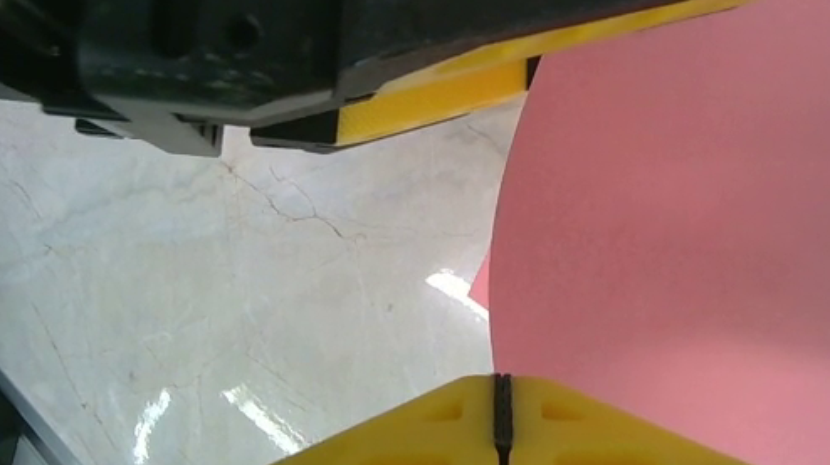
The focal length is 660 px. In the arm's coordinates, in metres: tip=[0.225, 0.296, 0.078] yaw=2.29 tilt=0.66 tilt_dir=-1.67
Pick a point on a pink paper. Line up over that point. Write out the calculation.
Pink paper: at (766, 235)
Spot straight below the gripper: (641, 314)
Error right in the picture ≈ 0.028 m
Error up in the picture ≈ 0.020 m
Picture right, in the arm's axes = (cos(yaw), sin(yaw)) = (cos(2.29), sin(2.29)) = (-0.659, 0.752)
Picture up, in the arm's axes = (-sin(yaw), cos(yaw)) = (-0.752, -0.659)
Move = error right × picture right + error up × picture up = 0.028 × (-0.659, 0.752) + 0.020 × (-0.752, -0.659) = (-0.033, 0.008) m
Target = tip + move = (0.225, 0.296) + (-0.033, 0.008) = (0.192, 0.304) m
Distance to move = √((-0.033)² + 0.008²) = 0.034 m
Lined up before moving (within 0.02 m)? 0.034 ≥ 0.02, so no
